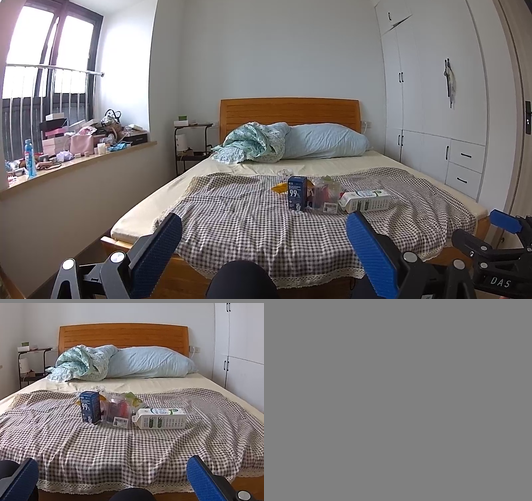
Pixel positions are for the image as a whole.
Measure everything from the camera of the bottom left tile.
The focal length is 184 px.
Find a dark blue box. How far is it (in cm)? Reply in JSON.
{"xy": [89, 407], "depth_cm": 74.5}
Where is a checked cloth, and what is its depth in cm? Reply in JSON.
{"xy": [85, 447], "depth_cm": 60.6}
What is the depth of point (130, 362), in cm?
172.7
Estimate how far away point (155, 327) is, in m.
2.205
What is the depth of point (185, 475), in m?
0.507
